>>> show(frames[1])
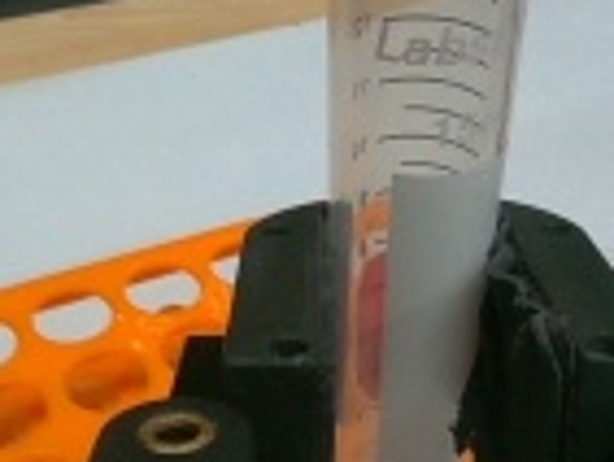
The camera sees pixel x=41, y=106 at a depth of 38 cm.
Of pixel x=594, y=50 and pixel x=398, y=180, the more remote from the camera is pixel x=594, y=50.
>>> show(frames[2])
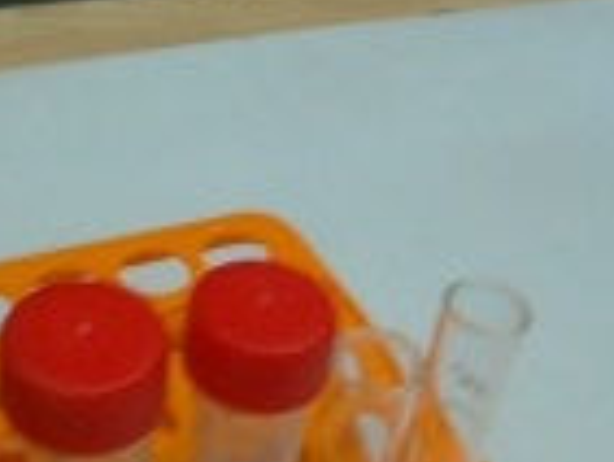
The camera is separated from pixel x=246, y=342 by 12 cm.
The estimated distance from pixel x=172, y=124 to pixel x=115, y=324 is 28 cm.
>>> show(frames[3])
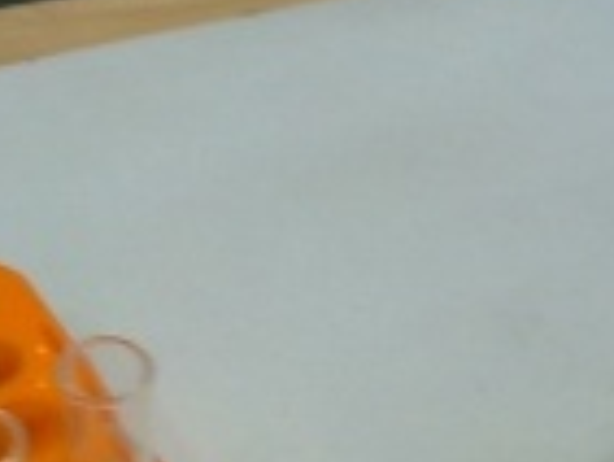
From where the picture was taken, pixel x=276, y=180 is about 38 cm away.
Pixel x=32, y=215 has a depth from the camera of 35 cm.
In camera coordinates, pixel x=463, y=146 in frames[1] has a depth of 7 cm.
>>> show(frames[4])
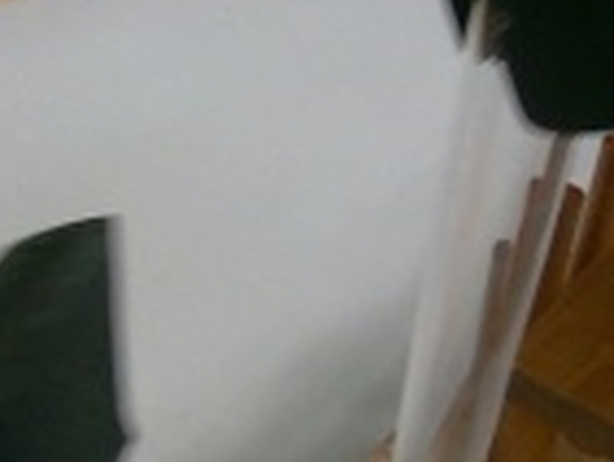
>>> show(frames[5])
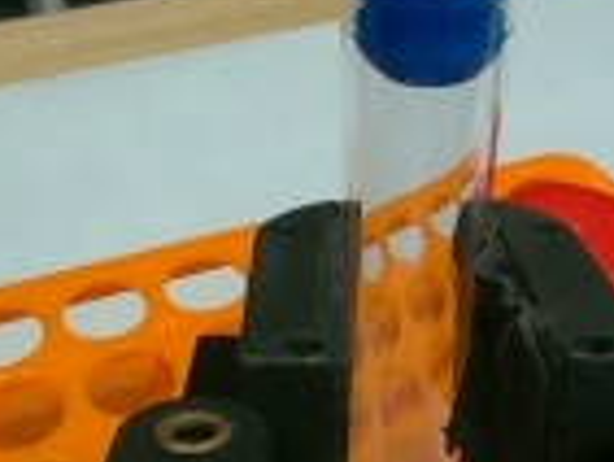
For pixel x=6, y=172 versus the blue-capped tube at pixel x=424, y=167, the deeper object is pixel x=6, y=172.
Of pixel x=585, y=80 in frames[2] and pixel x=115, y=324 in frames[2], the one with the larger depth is pixel x=585, y=80 in frames[2].
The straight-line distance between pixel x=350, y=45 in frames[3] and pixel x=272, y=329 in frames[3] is 22 cm.
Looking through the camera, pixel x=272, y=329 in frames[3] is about 31 cm away.
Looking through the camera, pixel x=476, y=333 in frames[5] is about 9 cm away.
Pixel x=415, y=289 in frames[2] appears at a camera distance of 32 cm.
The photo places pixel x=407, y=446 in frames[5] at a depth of 9 cm.
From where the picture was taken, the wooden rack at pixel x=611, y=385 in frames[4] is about 17 cm away.
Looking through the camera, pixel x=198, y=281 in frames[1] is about 24 cm away.
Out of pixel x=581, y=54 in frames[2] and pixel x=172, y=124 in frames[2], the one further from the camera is pixel x=581, y=54 in frames[2].
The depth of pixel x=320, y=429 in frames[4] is 27 cm.
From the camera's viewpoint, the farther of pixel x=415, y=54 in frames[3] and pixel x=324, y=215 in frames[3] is pixel x=415, y=54 in frames[3].
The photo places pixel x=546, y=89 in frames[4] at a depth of 9 cm.
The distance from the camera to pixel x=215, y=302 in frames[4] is 31 cm.
